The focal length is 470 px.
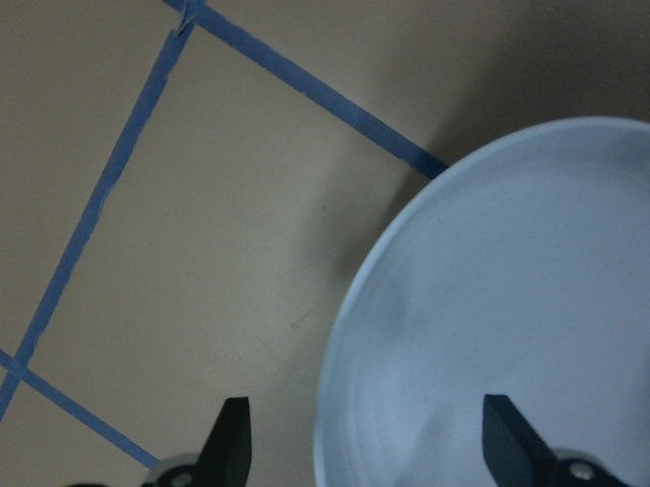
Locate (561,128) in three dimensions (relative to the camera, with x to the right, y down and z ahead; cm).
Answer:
(8.0, -4.0, 16.2)

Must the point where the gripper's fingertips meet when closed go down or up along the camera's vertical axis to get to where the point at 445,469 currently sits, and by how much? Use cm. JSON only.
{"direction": "down", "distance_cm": 4.9}

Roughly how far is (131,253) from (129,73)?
0.310ft

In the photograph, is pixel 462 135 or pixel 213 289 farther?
pixel 213 289

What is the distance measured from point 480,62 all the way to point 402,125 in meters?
0.044

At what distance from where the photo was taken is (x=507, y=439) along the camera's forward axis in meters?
0.128

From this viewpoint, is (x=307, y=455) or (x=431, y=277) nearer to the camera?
(x=431, y=277)

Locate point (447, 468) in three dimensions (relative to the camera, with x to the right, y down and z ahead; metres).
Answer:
(0.057, 0.106, 0.223)

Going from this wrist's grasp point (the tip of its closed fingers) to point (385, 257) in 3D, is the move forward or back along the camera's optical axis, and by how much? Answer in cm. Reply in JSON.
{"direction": "forward", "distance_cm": 3.8}

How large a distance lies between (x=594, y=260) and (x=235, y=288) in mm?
174

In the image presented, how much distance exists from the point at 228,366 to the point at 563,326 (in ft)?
0.569

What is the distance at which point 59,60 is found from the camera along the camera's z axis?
245mm

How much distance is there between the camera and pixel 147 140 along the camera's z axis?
246 millimetres

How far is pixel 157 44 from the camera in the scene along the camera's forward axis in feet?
0.771

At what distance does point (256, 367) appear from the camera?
0.262 m

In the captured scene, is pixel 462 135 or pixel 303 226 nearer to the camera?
pixel 462 135

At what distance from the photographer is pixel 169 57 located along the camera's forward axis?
9.28 inches

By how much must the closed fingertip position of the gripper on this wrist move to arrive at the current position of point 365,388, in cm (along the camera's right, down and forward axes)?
(0.5, 0.7, 5.3)

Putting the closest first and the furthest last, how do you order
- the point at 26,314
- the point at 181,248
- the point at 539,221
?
the point at 539,221, the point at 181,248, the point at 26,314

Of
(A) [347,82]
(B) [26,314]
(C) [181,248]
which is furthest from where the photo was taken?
(B) [26,314]

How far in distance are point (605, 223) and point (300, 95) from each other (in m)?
0.149

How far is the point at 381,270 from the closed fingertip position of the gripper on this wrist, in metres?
0.062

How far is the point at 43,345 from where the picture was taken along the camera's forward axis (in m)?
0.282

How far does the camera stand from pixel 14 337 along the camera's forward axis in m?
0.284

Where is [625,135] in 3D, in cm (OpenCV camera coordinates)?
(10.3, -3.8, 16.3)

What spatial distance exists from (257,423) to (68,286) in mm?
134

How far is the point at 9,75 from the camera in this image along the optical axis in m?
0.251
